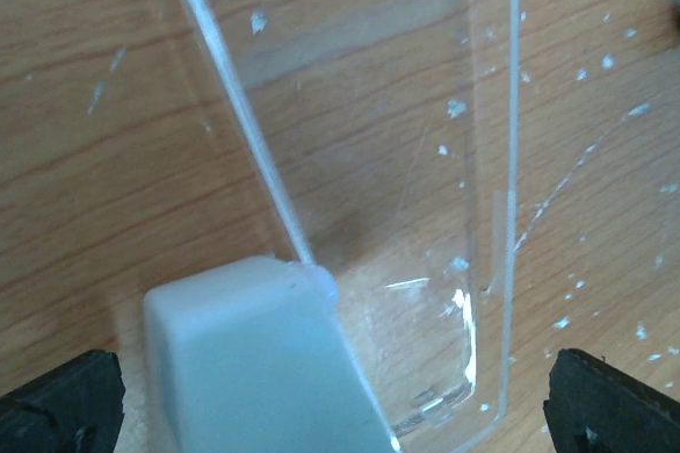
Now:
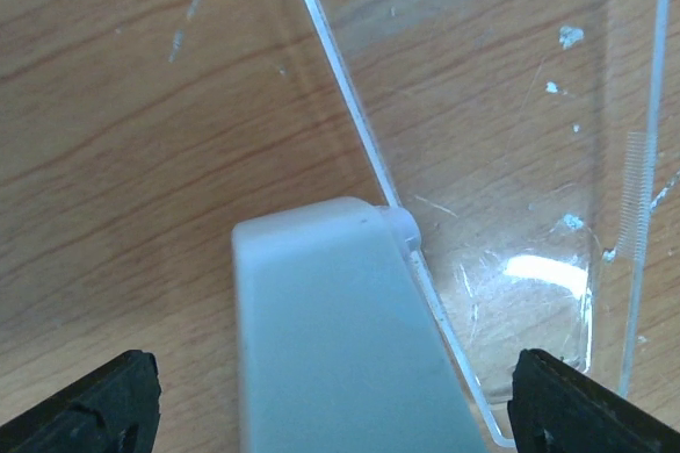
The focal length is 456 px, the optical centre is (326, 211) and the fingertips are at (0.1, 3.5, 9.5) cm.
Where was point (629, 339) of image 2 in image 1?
[504, 361]
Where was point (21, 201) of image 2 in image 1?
out of view
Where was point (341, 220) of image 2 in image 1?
[270, 285]
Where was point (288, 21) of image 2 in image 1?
[213, 80]
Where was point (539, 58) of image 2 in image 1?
[432, 125]
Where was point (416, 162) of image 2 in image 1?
[330, 215]
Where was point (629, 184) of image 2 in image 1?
[497, 233]
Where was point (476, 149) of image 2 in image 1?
[383, 203]
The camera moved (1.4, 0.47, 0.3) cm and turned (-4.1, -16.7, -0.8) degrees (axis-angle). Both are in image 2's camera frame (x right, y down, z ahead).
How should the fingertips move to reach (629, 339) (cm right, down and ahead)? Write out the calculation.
Same point in image 1: (504, 361)
Lens distortion: small
With the camera's turn undone = (504, 361) rotated by (4.1, 16.7, 0.8) degrees = (673, 352)
Shift in x = 673 − 629 = 44 px
Pixels from centre = 673 − 326 = 347 px
Depth = (focal length × move right − pixels from centre × move ahead) / shift = (456 × 1.4 − 347 × 0.3) / 44 = (638.4 − 104.1) / 44 = 534.3 / 44 = 12.1 cm
Right of the camera ≈ 8.2 cm
Down from the camera ≈ 3.4 cm
From the fingertips = (right, down, depth) − fingertips = (8.2, 3.4, 12.1) − (0.1, 3.5, 9.5) = (8.1, -0.1, 2.6) cm
Between the fingers? no
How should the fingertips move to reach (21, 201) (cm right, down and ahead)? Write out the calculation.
Same point in image 1: out of view, so can't triangulate
Estimated depth ≈ 10.2 cm
Right of the camera = (x − centre x) × depth / focal length = (21 − 326) × 10.2 / 456 = -6.8 cm
Down from the camera = (y − centre y) × depth / focal length = (201 − 211) × 10.2 / 456 = -0.2 cm
From the fingertips = (right, down, depth) − fingertips = (-6.8, -0.2, 10.2) − (0.1, 3.5, 9.5) = (-6.9, -3.7, 0.7) cm
Between the fingers? no
